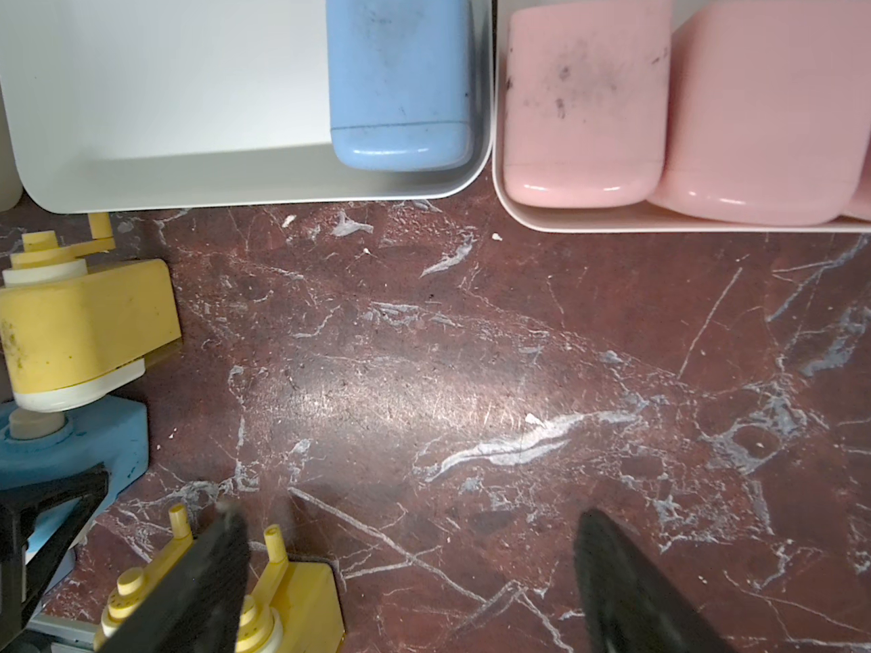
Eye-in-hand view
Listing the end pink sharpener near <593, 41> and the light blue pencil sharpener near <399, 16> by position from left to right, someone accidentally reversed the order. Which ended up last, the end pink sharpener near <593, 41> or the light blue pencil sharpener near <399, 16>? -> the light blue pencil sharpener
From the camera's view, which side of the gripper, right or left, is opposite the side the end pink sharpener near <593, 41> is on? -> left
